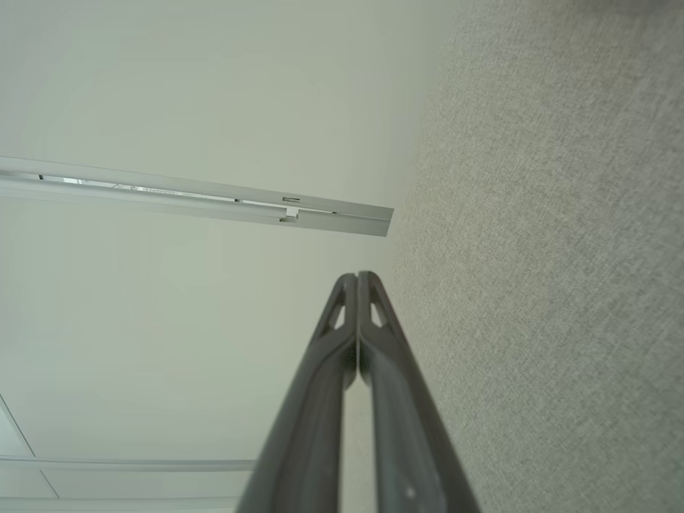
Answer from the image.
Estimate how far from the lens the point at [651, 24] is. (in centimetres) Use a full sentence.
From the lens, the point at [651, 24] is about 13.0cm away.
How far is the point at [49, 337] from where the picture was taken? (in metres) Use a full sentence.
The point at [49, 337] is at a depth of 0.858m.
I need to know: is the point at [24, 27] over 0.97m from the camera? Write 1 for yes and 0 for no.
0
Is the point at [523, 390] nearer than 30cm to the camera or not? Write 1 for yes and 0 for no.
1
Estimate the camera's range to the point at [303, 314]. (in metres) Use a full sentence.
Looking through the camera, the point at [303, 314] is about 0.917m away.
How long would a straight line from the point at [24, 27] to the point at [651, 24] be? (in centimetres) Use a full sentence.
Measured in 3D, the distance from the point at [24, 27] to the point at [651, 24] is 80.3cm.
